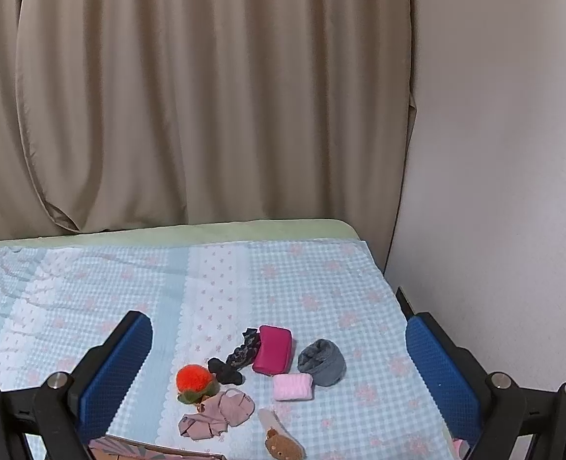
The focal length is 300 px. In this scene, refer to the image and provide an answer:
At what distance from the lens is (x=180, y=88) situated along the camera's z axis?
0.81m

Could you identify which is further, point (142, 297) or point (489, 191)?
point (142, 297)

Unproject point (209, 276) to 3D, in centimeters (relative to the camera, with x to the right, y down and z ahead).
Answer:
(-19.9, 12.7, 79.4)

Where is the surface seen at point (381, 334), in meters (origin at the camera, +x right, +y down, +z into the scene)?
(0.219, 0.233, 0.622)

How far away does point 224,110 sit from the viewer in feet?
2.87

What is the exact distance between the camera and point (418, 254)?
86.6 cm

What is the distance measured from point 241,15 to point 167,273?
771mm

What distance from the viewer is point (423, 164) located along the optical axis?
0.81 metres

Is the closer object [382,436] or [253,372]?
[382,436]

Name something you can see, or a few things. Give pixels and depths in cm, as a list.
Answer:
- black scrunchie (231,366): 54.7 cm
- mauve cloth (218,413): 46.3 cm
- orange pom-pom toy (194,379): 49.6 cm
- pink roll (294,387): 49.5 cm
- white wall (532,169): 39.6 cm
- brown bear toy (284,441): 40.1 cm

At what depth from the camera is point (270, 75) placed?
0.84 metres

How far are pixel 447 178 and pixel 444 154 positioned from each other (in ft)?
0.21

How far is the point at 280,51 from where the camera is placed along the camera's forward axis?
0.80m

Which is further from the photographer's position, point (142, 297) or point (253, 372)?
point (142, 297)

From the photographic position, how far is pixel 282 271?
81.3cm

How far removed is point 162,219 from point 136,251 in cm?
19.5

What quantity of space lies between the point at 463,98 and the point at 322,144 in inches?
19.94

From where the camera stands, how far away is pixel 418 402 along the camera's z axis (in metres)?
0.47
